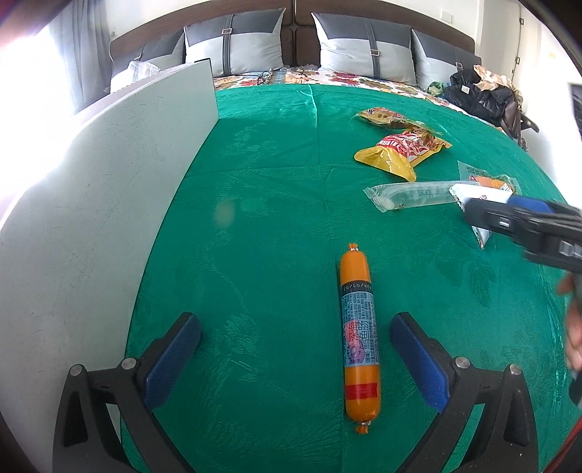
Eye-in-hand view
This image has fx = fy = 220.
Question: Is point (344,185) out past 10 centimetres from the camera?
Answer: Yes.

Question: Check whether the camera can see a green cloth.
Answer: Yes.

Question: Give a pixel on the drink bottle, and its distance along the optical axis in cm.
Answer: Not in frame.

Question: what is distance of point (365,290) to the camera
Answer: About 10.7 centimetres.

